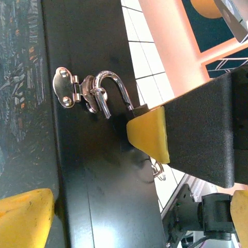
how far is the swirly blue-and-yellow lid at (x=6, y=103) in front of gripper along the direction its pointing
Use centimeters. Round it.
4
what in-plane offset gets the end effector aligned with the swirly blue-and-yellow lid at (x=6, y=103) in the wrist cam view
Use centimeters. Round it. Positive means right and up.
[-8, 3]
